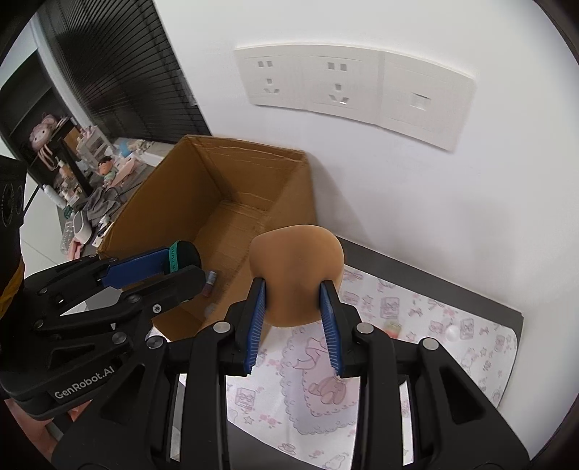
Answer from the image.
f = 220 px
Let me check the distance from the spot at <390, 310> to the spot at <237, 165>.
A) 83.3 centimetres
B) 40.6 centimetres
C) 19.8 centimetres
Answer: B) 40.6 centimetres
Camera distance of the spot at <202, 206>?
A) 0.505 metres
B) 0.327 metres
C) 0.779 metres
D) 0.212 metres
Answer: A) 0.505 metres
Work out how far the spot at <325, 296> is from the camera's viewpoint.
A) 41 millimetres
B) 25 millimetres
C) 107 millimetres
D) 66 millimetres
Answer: C) 107 millimetres
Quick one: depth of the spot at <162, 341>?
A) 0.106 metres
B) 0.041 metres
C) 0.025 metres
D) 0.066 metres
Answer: D) 0.066 metres
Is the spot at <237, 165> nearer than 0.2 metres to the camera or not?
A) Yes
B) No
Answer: B) No
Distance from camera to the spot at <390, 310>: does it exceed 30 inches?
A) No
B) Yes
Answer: A) No
